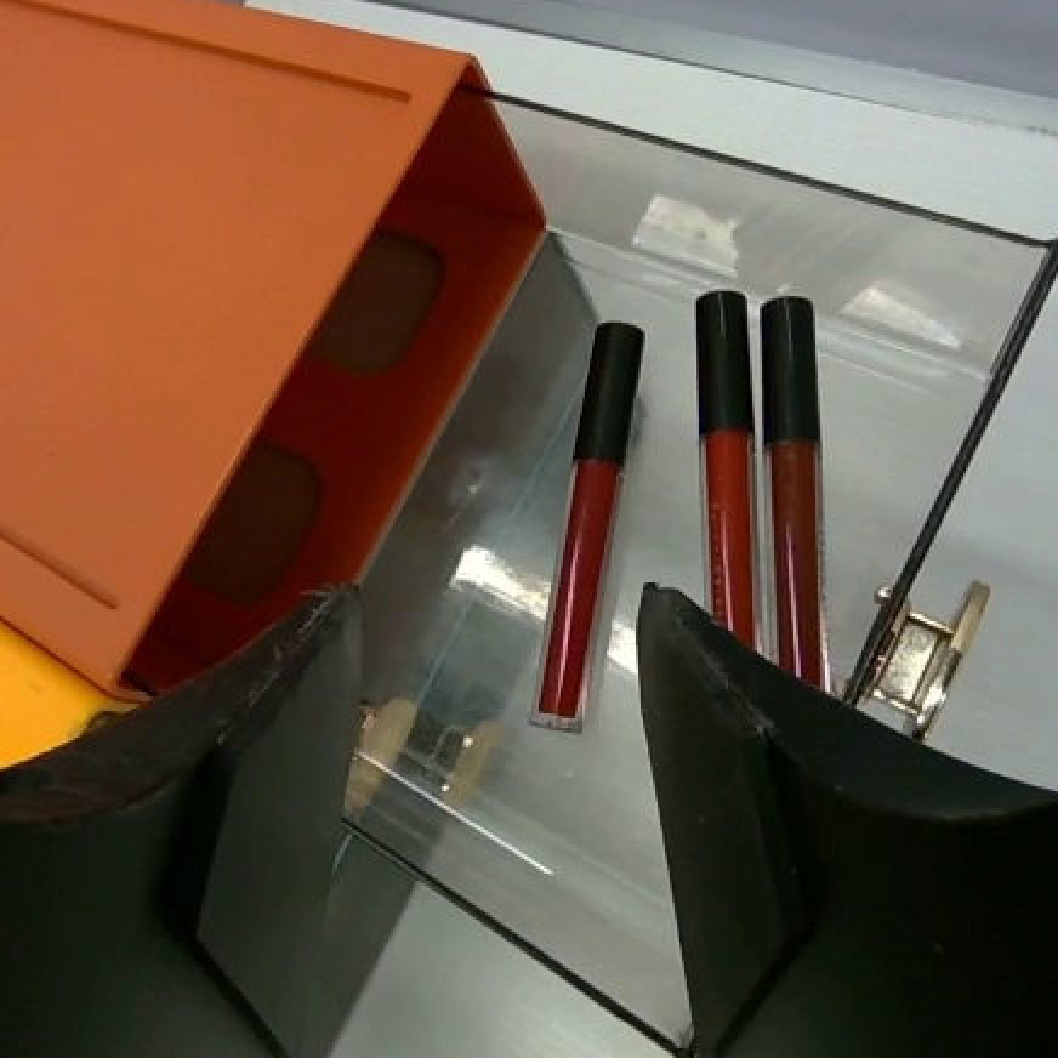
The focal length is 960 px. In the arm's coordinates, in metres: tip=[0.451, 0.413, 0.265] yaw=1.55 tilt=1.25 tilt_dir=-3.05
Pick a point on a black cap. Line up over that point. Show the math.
Black cap: pixel (619, 343)
Where the gripper would land: (706, 753)
Offset right in the image ≈ 0.002 m
Offset up in the image ≈ 0.099 m
Image right, in the arm's axes = (cos(yaw), sin(yaw)) = (cos(1.55), sin(1.55)) = (0.021, 1.000)
Image up, in the arm's axes = (-sin(yaw), cos(yaw)) = (-1.000, 0.021)
Move = offset right × image right + offset up × image up = 0.002 × (0.021, 1.000) + 0.099 × (-1.000, 0.021) = (-0.099, 0.004) m
Goal = tip + move = (0.451, 0.413) + (-0.099, 0.004) = (0.352, 0.417) m
Length of the move = √((-0.099)² + 0.004²) = 0.099 m
Lined up before moving (within 0.02 m)? 0.099 ≥ 0.02, so no
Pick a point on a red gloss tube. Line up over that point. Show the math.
Red gloss tube: pixel (729, 452)
Where the gripper would land: (706, 753)
Offset right in the image ≈ 0.031 m
Offset up in the image ≈ 0.054 m
Image right, in the arm's axes = (cos(yaw), sin(yaw)) = (cos(1.55), sin(1.55)) = (0.021, 1.000)
Image up, in the arm's axes = (-sin(yaw), cos(yaw)) = (-1.000, 0.021)
Move = offset right × image right + offset up × image up = 0.031 × (0.021, 1.000) + 0.054 × (-1.000, 0.021) = (-0.053, 0.032) m
Goal = tip + move = (0.451, 0.413) + (-0.053, 0.032) = (0.398, 0.445) m
Length of the move = √((-0.053)² + 0.032²) = 0.062 m
Lined up before moving (within 0.02 m)? 0.062 ≥ 0.02, so no
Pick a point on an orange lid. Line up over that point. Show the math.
Orange lid: pixel (49, 226)
Where the gripper would land: (706, 753)
Offset right in the image ≈ -0.132 m
Offset up in the image ≈ 0.116 m
Image right, in the arm's axes = (cos(yaw), sin(yaw)) = (cos(1.55), sin(1.55)) = (0.021, 1.000)
Image up, in the arm's axes = (-sin(yaw), cos(yaw)) = (-1.000, 0.021)
Move = offset right × image right + offset up × image up = -0.132 × (0.021, 1.000) + 0.116 × (-1.000, 0.021) = (-0.119, -0.130) m
Goal = tip + move = (0.451, 0.413) + (-0.119, -0.130) = (0.332, 0.283) m
Length of the move = √((-0.119)² + (-0.130)²) = 0.176 m
Lined up before moving (within 0.02 m)? 0.176 ≥ 0.02, so no
